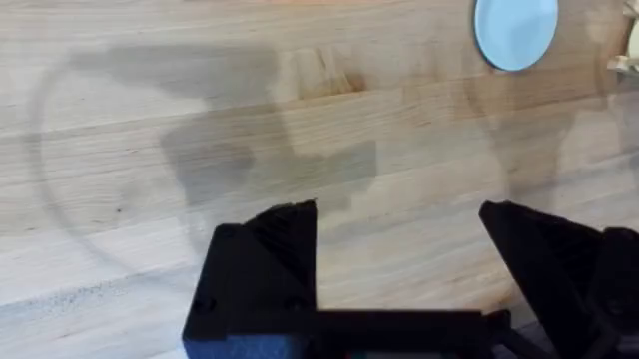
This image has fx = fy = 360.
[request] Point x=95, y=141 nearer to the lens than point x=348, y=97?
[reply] yes
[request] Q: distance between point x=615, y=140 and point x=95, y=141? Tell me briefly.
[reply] Measured point to point, point x=615, y=140 and point x=95, y=141 are 0.636 m apart.
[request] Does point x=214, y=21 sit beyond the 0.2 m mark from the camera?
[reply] yes
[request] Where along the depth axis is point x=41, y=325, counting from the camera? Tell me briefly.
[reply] In camera coordinates, point x=41, y=325 has a depth of 0.322 m.
